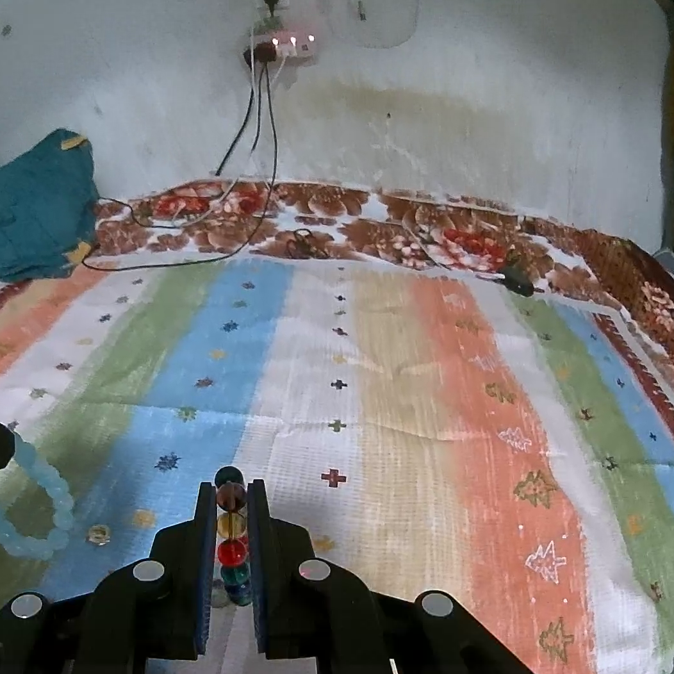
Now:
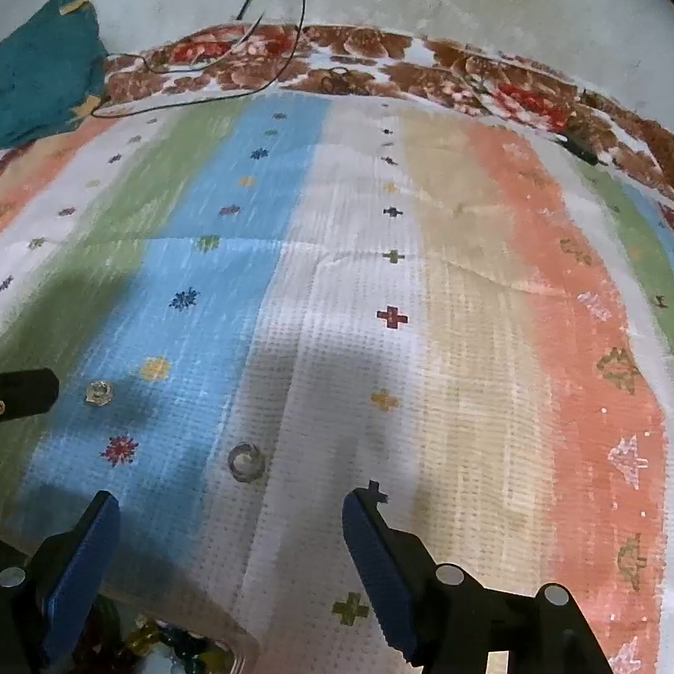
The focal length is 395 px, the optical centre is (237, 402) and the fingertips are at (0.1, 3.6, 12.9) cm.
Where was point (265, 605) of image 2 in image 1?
out of view
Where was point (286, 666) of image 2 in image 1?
out of view
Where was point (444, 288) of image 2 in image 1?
[377, 450]
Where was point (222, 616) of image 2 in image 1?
out of view
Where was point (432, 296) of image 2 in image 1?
[367, 457]
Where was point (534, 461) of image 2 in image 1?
[452, 578]
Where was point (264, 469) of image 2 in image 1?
[232, 598]
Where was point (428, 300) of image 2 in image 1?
[363, 461]
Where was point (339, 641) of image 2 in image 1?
out of view
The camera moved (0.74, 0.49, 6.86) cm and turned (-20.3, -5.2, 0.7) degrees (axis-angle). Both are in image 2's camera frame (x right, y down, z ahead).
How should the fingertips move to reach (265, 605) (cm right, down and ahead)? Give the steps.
In image 1: out of view, so can't triangulate
Estimated depth ~ 16.8 cm
Right of the camera ~ 1.3 cm
Down from the camera ~ 9.6 cm
Offset = (right, down, depth) - fingertips = (1.3, 9.6, 16.8) - (0.1, 3.6, 12.9) = (1.2, 6.0, 3.9) cm
Would closing now pinch that exact spot? no
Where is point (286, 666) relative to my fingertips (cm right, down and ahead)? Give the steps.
In image 1: out of view, so can't triangulate
Estimated depth ~ 14.7 cm
Right of the camera ~ 2.2 cm
Down from the camera ~ 11.8 cm
Offset = (right, down, depth) - fingertips = (2.2, 11.8, 14.7) - (0.1, 3.6, 12.9) = (2.1, 8.2, 1.8) cm
Would closing now pinch that exact spot? no
